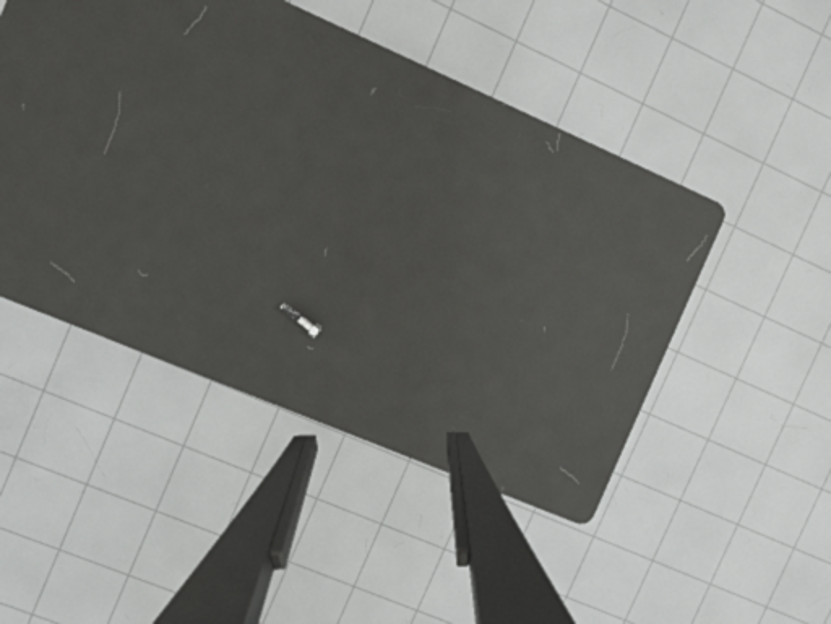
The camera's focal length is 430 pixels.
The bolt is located 172 mm from the end effector's fingertips.
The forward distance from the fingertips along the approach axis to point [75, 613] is 77 mm.
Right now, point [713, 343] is 278 mm from the gripper tips.
